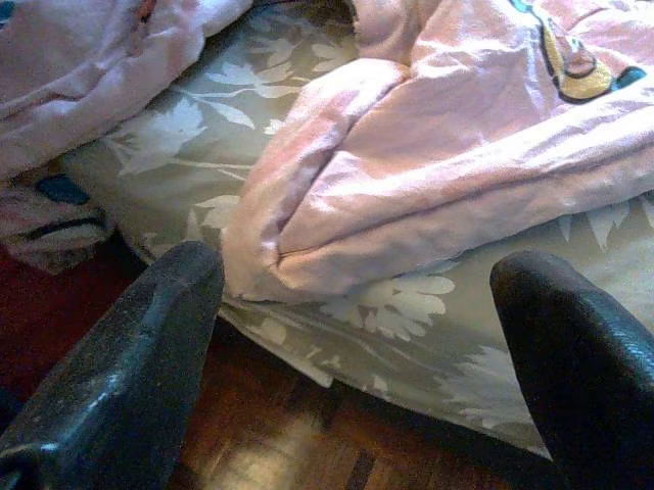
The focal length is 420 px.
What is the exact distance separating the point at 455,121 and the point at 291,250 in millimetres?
122

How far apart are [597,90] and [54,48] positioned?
40.8cm

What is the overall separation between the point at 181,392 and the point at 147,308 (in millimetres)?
18

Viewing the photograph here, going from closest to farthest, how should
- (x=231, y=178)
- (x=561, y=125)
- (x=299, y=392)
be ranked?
(x=561, y=125), (x=231, y=178), (x=299, y=392)

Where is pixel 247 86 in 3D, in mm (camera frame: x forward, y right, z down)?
(337, -63, -130)

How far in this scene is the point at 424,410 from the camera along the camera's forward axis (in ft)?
1.217

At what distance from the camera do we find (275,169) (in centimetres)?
24.5

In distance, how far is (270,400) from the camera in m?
0.625

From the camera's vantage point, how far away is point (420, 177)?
228 millimetres

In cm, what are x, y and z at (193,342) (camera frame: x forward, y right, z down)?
(8.0, -2.5, 1.9)

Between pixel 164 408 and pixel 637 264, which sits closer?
pixel 164 408

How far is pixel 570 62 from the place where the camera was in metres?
0.254

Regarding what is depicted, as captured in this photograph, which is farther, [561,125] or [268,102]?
[268,102]

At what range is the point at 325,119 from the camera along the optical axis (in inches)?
9.69

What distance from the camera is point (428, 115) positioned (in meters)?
0.237

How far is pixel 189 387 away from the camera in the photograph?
79mm

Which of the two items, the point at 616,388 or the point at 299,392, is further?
the point at 299,392

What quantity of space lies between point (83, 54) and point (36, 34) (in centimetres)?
4.2

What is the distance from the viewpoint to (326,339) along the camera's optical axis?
1.183 feet

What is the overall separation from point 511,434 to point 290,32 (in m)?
0.399

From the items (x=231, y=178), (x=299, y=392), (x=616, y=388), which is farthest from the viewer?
(x=299, y=392)

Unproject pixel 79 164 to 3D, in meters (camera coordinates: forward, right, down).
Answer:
(0.358, -0.215, -0.069)

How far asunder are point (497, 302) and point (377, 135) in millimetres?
162
